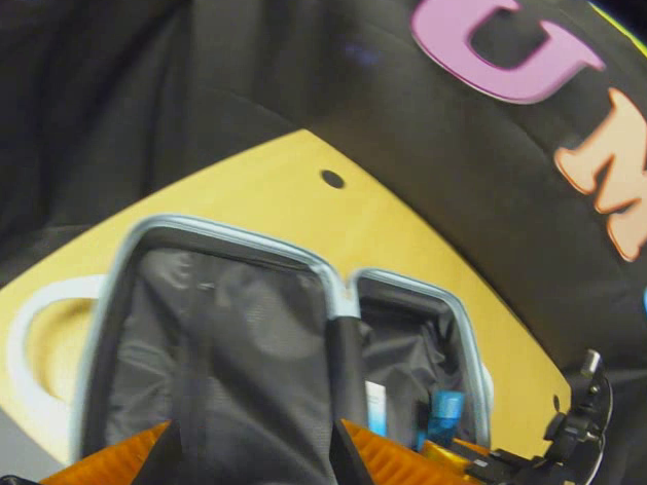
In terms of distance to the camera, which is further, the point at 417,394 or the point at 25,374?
the point at 417,394

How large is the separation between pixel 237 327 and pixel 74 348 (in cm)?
15.8

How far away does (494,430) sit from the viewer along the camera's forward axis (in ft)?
1.457

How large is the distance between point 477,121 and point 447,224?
0.276m

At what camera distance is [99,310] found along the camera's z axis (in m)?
0.205

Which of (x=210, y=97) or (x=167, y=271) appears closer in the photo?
(x=167, y=271)

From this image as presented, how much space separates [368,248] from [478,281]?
0.346m

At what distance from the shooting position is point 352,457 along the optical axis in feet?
0.318

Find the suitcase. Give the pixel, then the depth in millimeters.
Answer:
(222, 370), 255 millimeters

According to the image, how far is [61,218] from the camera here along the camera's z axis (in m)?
0.641

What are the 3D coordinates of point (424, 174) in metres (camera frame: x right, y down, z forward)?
(0.222, -0.173, 0.685)

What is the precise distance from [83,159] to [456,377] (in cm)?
88.7

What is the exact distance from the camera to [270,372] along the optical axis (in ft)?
0.898

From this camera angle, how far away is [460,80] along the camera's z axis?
521 mm

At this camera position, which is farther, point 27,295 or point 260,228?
point 260,228

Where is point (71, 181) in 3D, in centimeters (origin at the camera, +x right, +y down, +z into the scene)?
(-57.9, -19.6, 60.4)

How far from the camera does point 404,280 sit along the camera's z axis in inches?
16.77

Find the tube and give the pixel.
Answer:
[376,407]

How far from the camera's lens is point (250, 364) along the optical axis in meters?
0.271
